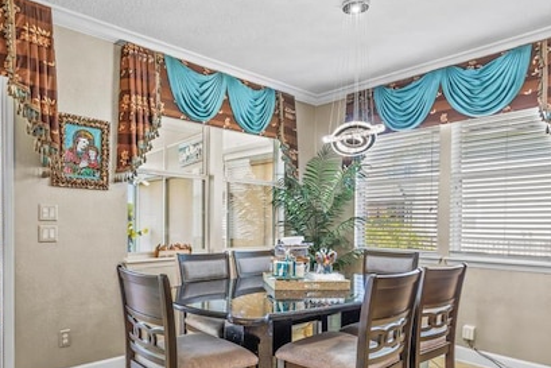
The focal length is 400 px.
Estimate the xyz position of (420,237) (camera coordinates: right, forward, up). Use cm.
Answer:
(138, 403, -53)

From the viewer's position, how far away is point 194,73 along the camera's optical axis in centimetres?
363

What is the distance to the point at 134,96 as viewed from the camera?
3.13 meters

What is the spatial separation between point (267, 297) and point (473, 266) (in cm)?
231

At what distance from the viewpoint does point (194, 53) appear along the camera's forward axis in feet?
11.8

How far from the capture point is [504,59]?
11.5ft

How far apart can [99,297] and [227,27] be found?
2.29 meters

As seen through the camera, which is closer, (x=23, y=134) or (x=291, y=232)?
(x=23, y=134)

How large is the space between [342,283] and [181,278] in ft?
3.48

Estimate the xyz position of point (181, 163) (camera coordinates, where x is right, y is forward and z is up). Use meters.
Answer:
(-0.92, 3.84, 0.19)

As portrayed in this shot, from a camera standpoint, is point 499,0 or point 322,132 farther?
point 322,132

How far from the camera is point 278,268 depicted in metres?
2.34

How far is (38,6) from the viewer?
8.65 ft

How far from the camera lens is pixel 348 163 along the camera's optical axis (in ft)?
14.8

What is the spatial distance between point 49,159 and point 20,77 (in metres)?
0.54

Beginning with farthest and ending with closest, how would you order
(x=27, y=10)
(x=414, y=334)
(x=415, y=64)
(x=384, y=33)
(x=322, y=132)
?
(x=322, y=132) > (x=415, y=64) > (x=384, y=33) > (x=27, y=10) > (x=414, y=334)

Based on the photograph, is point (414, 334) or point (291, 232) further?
point (291, 232)

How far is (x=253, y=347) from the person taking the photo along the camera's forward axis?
196cm

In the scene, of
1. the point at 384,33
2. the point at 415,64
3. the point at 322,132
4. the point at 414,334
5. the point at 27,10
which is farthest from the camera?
the point at 322,132

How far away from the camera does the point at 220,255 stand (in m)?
2.86

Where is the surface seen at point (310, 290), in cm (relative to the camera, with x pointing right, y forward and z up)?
(19, 221, -59)

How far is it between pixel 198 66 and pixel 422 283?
8.83 ft

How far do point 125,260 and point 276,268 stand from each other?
4.78ft
